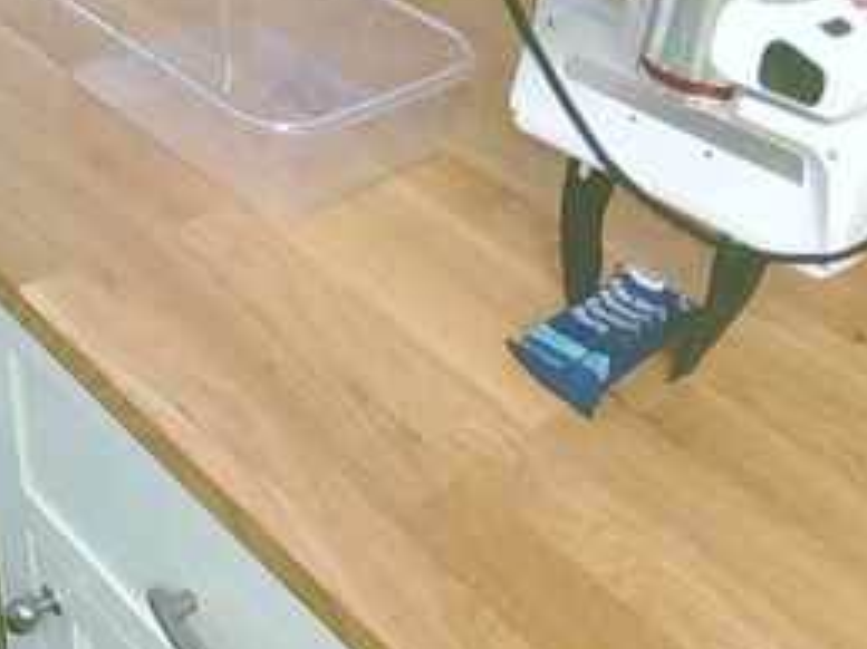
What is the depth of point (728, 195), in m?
0.62
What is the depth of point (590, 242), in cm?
70.3
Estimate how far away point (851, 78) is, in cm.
54.8
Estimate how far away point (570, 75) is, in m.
0.66
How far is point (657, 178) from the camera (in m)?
0.64
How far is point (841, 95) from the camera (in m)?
0.55
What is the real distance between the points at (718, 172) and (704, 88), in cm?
4.3
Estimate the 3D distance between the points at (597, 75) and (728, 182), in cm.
8.9
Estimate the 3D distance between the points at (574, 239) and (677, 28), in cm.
15.6
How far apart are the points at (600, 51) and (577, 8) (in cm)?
2.5
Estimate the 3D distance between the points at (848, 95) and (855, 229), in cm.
6.7
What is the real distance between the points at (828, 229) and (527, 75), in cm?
18.2
